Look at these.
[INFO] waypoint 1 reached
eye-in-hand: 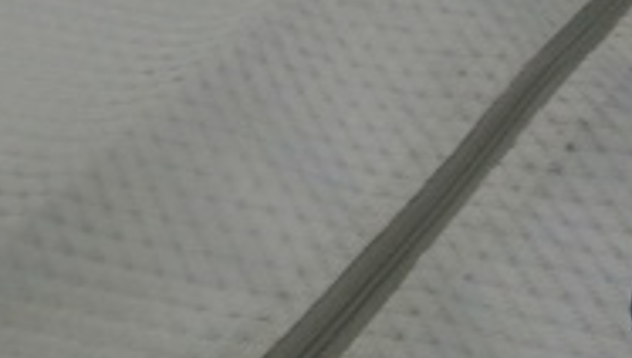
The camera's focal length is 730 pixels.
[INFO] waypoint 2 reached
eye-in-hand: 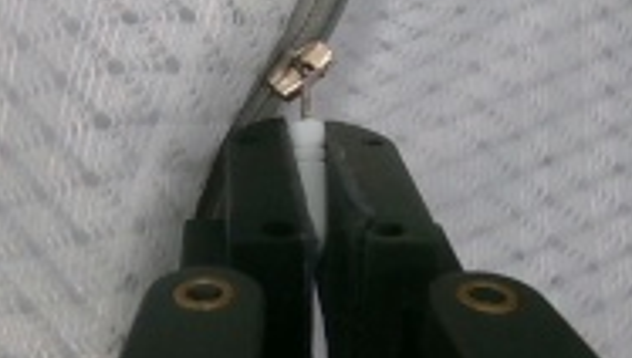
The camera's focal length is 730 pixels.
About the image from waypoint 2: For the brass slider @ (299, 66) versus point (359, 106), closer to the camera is the brass slider @ (299, 66).
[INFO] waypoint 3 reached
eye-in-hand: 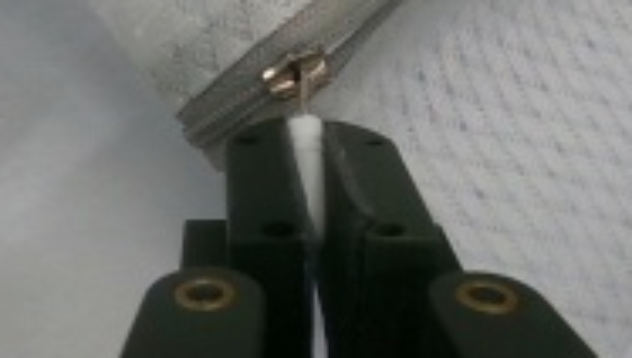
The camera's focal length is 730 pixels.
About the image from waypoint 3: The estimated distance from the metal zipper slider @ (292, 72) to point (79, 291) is 5 cm.
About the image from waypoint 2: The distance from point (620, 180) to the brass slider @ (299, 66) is 7 cm.
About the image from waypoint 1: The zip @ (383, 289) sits 17 cm from the camera.
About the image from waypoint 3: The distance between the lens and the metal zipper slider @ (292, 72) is 13 cm.
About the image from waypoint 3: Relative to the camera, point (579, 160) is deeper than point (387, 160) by 6 cm.
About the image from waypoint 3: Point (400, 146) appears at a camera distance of 15 cm.
